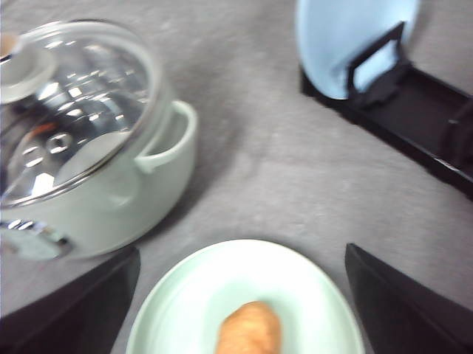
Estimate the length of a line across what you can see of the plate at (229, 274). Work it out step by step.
Actual size ~ 17.9 cm
Opposite edges: (147, 296), (342, 296)
Size in pixels = 342 - 147 = 195 px
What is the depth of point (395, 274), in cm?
10.1
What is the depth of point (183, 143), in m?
0.288
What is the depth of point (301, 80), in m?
0.448
